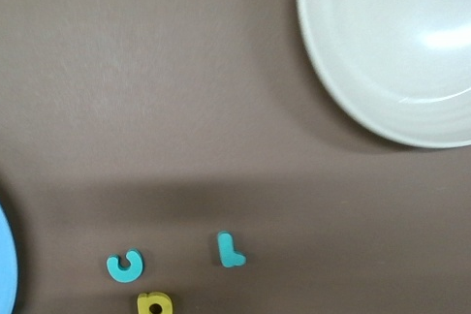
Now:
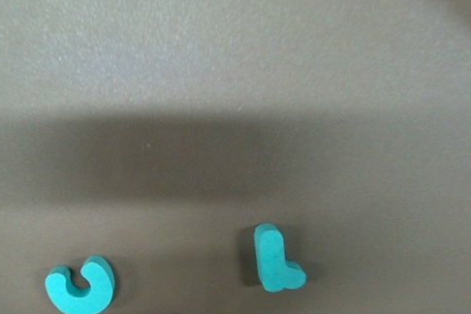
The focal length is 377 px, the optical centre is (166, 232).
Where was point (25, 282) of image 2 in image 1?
[94, 264]
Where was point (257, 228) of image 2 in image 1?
[218, 233]
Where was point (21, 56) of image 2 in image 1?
[101, 149]
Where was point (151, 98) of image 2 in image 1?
[163, 168]
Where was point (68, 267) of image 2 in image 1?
[118, 255]
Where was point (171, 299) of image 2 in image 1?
[173, 273]
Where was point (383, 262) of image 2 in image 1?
[287, 251]
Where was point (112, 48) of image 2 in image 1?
[144, 146]
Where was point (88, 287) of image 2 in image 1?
[129, 265]
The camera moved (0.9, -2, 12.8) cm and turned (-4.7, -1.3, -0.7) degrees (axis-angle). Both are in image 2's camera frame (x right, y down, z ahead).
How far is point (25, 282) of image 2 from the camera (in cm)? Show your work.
Same point in image 1: (94, 264)
Lens distortion: small
Without the rotation = (94, 264) rotated by (4.7, 1.3, 0.7) degrees = (103, 232)
Parallax in x = 103 - 25 = 78 px
Pixels from centre = 103 - 166 = -63 px
Depth = (focal length · move right - pixels from centre · move ahead) / parallax = (377 · 0.9 - (-63) · 12.8) / 78 = (339.3 - (-806.4)) / 78 = 1145.7 / 78 = 14.7 cm
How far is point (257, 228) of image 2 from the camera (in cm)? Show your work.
Same point in image 1: (218, 233)
Lens distortion: small
Without the rotation = (218, 233) rotated by (4.7, 1.3, 0.7) degrees = (227, 203)
Parallax in x = 227 - 257 = -30 px
Pixels from centre = 227 - 166 = 61 px
Depth = (focal length · move right - pixels from centre · move ahead) / parallax = (377 · 0.9 - 61 · 12.8) / (-30) = (339.3 - 780.8) / (-30) = -441.5 / (-30) = 14.7 cm
